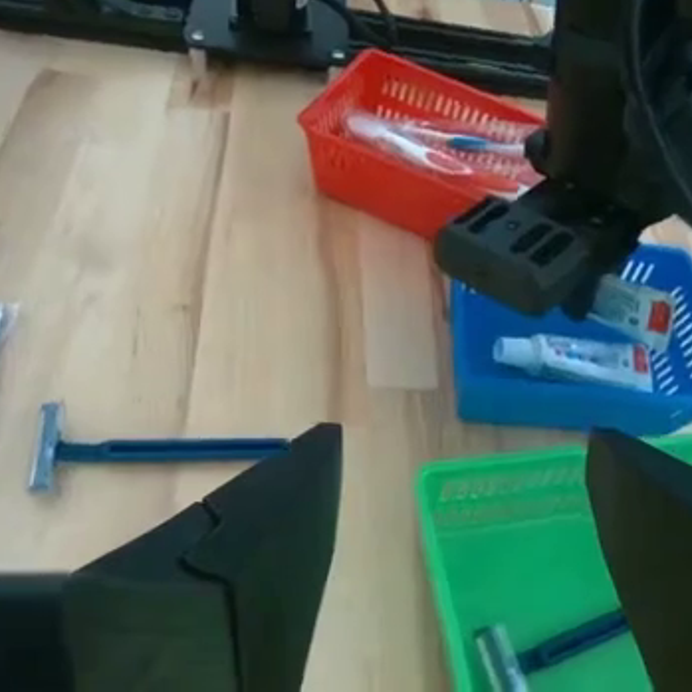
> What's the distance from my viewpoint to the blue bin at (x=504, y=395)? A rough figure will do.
about 322 millimeters
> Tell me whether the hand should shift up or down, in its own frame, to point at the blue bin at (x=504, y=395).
down
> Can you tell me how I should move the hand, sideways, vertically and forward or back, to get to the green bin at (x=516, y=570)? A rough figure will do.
right: 37 millimeters, down: 155 millimeters, forward: 152 millimeters
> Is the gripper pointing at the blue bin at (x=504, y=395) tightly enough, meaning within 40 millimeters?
no
